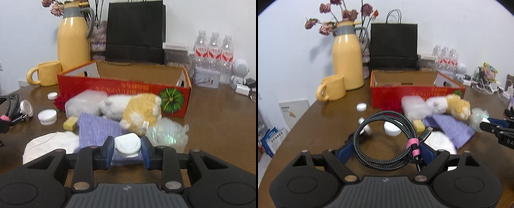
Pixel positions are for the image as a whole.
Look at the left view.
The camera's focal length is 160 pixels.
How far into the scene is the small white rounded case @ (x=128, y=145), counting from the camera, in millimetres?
About 137 mm from the camera.
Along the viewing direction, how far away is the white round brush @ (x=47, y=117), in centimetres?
Roughly 28.5 cm from the viewpoint.
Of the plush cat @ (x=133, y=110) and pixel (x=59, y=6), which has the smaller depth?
the plush cat @ (x=133, y=110)
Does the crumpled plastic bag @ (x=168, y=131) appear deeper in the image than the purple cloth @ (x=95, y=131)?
no
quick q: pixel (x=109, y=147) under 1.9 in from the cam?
no
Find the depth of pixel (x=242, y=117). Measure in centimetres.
I'd say 33.1 cm.
